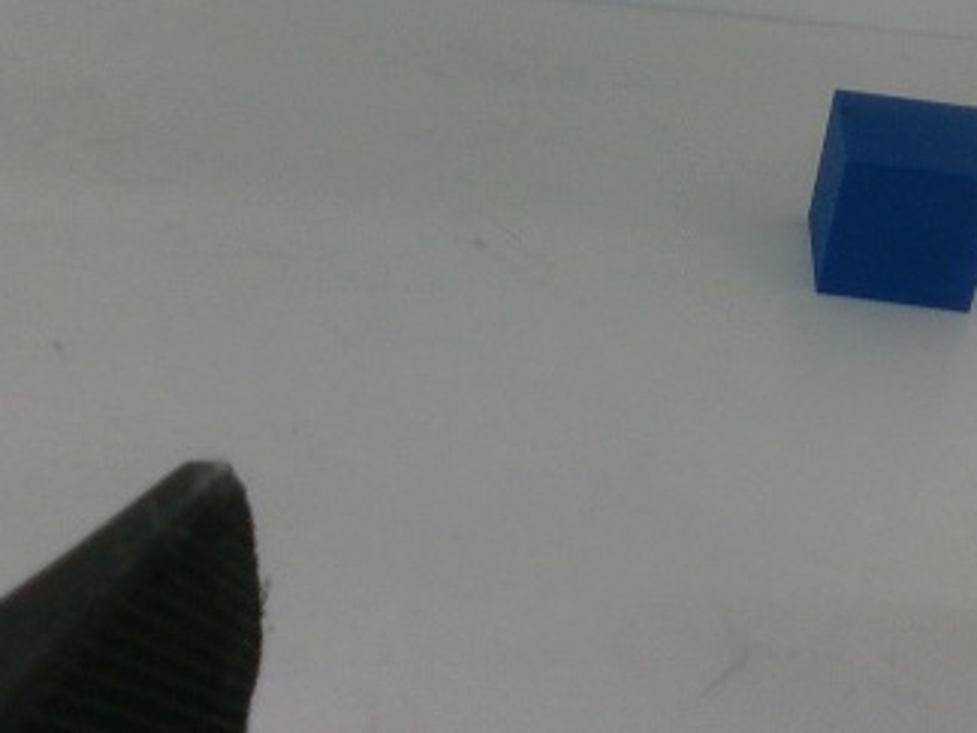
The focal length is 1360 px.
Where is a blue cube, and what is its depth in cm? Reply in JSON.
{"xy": [906, 197], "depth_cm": 43.2}
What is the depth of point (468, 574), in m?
0.329
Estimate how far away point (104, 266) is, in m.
0.417
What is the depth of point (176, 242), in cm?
43.3
